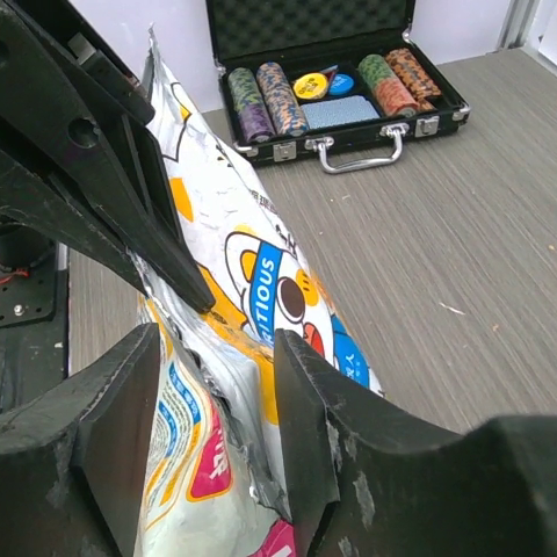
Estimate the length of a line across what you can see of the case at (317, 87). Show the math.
True size ≈ 31.5 cm
Opposite edges: (221, 87), (453, 87)
Size in the image = 453 - 221 = 232 px
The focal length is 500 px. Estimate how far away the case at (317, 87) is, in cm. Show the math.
Depth = focal length · true size / size in the image = 500 · 31.5 / 232 = 67.9 cm
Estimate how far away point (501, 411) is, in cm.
41.1
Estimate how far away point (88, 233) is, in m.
0.17
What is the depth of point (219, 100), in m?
0.82
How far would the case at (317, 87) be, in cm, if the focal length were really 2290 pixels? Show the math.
Depth = focal length · true size / size in the image = 2290 · 31.5 / 232 = 310.9 cm
